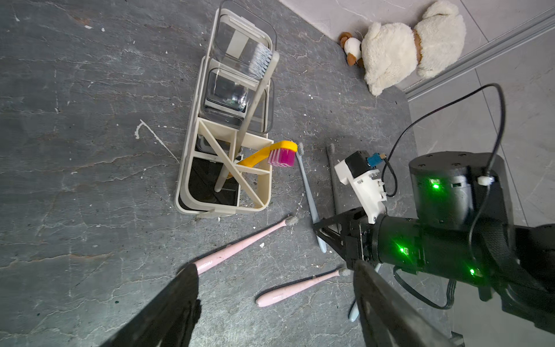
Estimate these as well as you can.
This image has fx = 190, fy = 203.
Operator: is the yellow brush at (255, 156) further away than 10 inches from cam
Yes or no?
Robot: no
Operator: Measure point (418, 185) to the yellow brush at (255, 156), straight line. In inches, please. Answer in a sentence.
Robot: The segment joining point (418, 185) and the yellow brush at (255, 156) has a length of 6.8 inches.
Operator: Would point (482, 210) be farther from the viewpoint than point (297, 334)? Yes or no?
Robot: no
